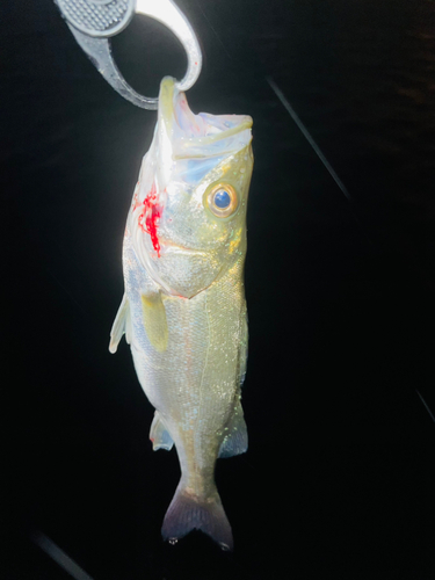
Prompt: the fish @ <189, 299> broader than 1 inch
Response: yes

Prompt: How long does the fish @ <189, 299> measure from end to end? No need to be exact.
Response: Around 12 inches long.

Prompt: camera to the fish @ <189, 299> distance pls
No need to be exact.
Response: Around 10 inches.

